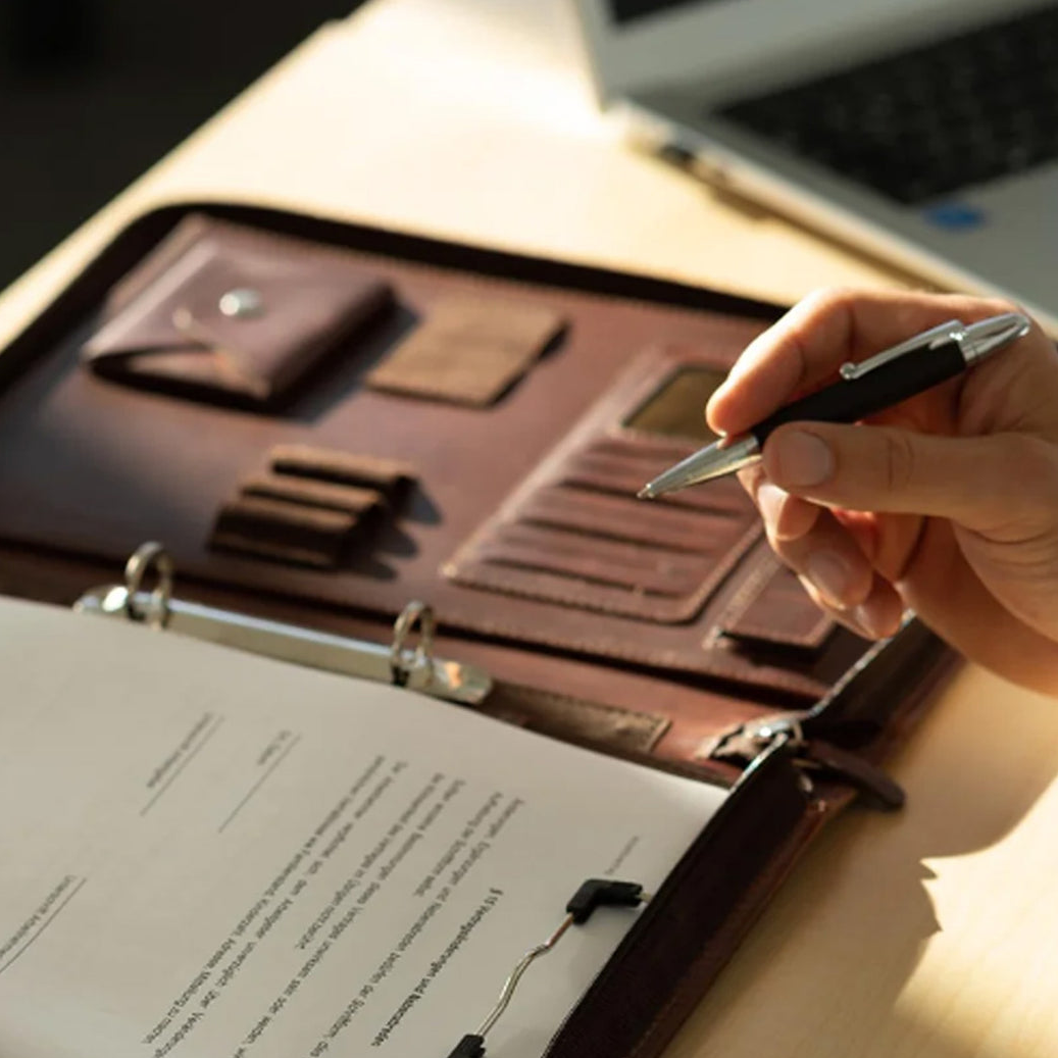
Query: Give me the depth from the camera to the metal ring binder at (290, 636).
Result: 1.017 metres.
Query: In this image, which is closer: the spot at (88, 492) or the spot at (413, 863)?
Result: The spot at (413, 863).
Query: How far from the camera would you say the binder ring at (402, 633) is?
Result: 1.001 metres.
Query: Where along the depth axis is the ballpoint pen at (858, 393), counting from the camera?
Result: 0.972 metres.
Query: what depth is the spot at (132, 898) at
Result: 0.920 metres.
